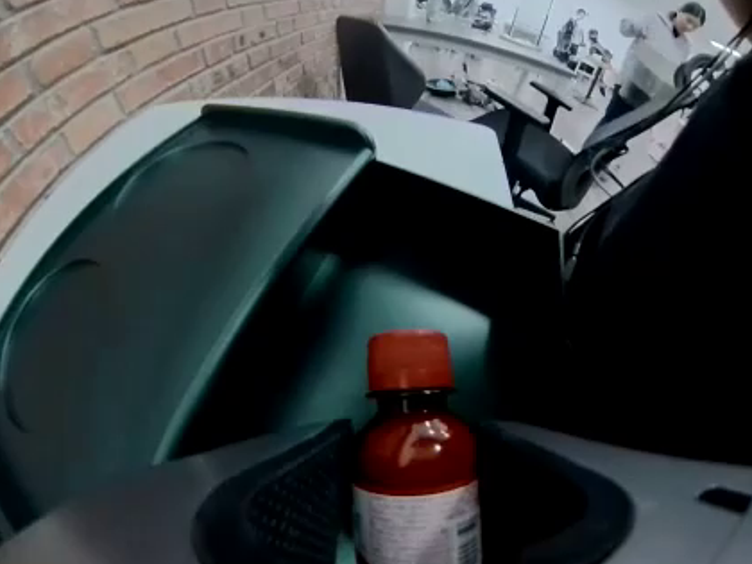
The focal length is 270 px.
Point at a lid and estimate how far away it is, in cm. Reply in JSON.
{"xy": [414, 358], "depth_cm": 8.4}
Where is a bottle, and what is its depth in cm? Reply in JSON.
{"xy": [414, 486], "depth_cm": 6.9}
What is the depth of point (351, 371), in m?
0.153
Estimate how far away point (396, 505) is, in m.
0.068
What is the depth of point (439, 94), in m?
2.130
